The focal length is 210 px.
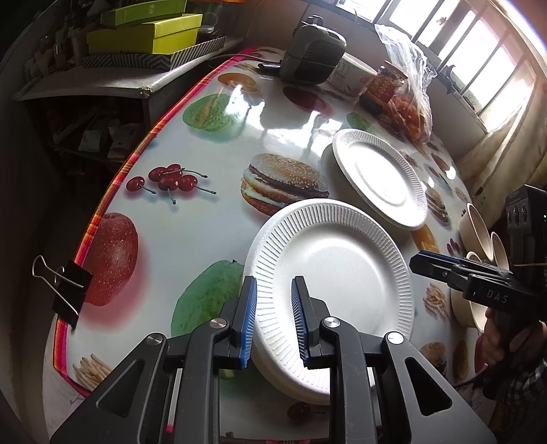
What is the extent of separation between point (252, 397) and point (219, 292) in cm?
8.6

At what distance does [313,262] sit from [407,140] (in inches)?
17.62

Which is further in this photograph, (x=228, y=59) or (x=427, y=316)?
(x=228, y=59)

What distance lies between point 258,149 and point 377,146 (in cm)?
20.5

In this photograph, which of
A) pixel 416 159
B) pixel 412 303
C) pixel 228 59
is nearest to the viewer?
pixel 412 303

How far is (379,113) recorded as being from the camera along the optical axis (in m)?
0.40

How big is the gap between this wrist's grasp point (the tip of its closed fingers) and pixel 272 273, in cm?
1.7

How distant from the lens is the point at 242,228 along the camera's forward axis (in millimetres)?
176

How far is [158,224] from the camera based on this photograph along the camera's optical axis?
155 millimetres

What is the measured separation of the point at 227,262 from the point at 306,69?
362 millimetres

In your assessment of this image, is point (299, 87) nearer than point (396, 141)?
Yes

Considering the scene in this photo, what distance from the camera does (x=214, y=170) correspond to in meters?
0.19

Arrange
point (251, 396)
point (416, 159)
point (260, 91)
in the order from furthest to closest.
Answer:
point (416, 159) → point (260, 91) → point (251, 396)

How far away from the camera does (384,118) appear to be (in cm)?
40.9

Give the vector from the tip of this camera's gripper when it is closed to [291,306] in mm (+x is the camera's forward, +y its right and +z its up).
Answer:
(17, 15, -22)

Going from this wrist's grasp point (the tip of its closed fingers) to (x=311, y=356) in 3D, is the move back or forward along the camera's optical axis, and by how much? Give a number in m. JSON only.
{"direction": "back", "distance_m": 0.066}

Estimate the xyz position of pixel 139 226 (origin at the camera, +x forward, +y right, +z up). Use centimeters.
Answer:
(14.9, -10.9, 0.2)

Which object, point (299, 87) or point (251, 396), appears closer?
point (251, 396)

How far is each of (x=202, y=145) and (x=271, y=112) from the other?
121mm

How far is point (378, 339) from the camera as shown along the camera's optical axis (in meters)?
0.07

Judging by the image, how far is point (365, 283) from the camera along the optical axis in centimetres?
17.9

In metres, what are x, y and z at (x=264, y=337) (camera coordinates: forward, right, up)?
(0.118, -0.005, -0.067)

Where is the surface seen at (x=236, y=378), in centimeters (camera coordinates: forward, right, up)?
(12.2, -2.6, -10.8)

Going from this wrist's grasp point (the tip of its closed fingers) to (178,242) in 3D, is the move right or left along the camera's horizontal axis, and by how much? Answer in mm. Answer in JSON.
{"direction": "left", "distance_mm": 73}

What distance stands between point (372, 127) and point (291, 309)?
0.38 meters

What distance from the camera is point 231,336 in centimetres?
7.3

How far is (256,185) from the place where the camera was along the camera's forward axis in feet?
0.65
